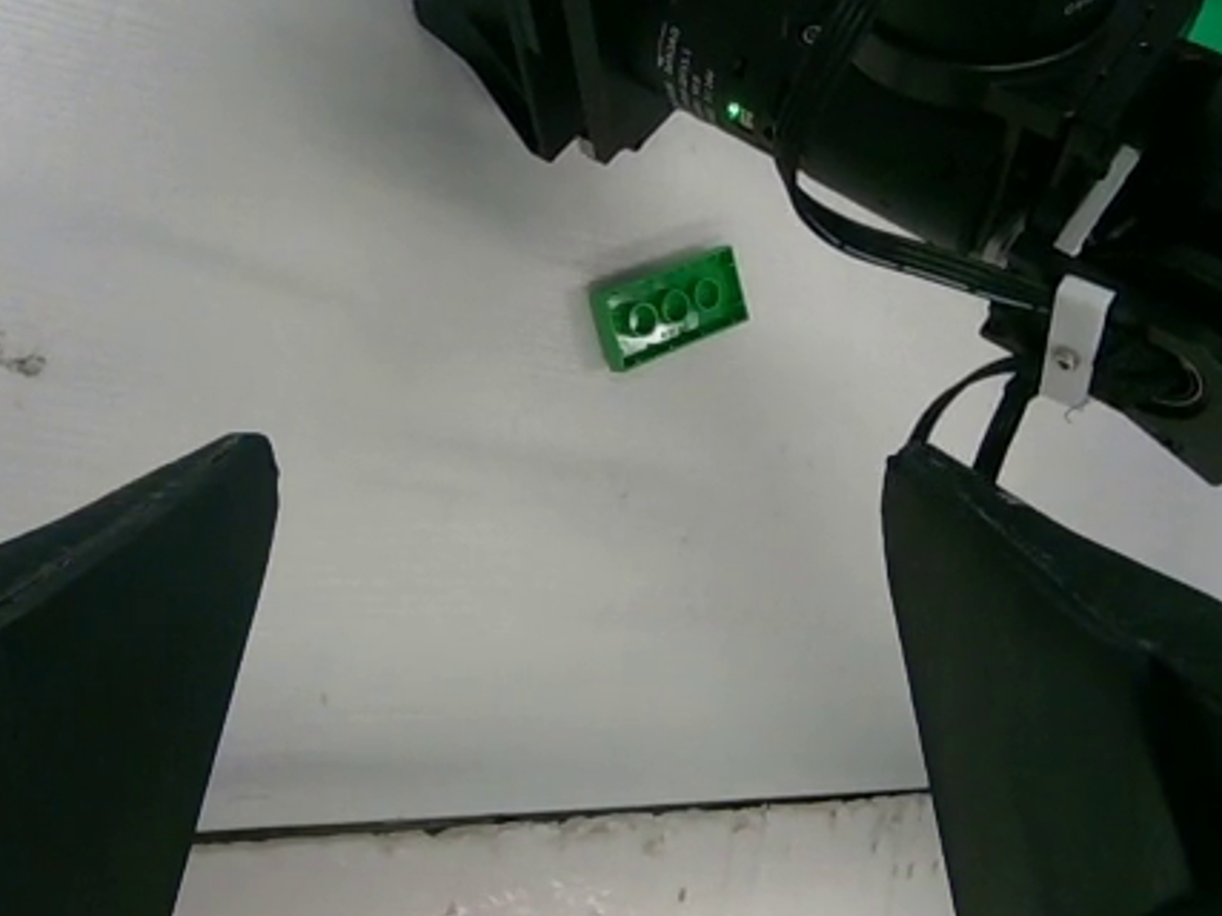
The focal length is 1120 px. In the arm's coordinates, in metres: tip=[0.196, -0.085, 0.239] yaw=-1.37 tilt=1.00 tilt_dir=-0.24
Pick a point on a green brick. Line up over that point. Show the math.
Green brick: pixel (653, 316)
Where the gripper would land: (182, 377)
Error right in the picture ≈ 0.166 m
Error up in the picture ≈ 0.019 m
Picture right, in the arm's axes = (cos(yaw), sin(yaw)) = (cos(-1.37), sin(-1.37)) = (0.199, -0.980)
Picture up, in the arm's axes = (-sin(yaw), cos(yaw)) = (0.980, 0.199)
Move = error right * picture right + error up * picture up = 0.166 * (0.199, -0.980) + 0.019 * (0.980, 0.199) = (0.052, -0.159) m
Target = tip + move = (0.196, -0.085) + (0.052, -0.159) = (0.248, -0.244) m
Distance to move = sqrt(0.052^2 + (-0.159)^2) = 0.167 m
Lined up already (within 0.02 m)? 0.167 >= 0.02, so no
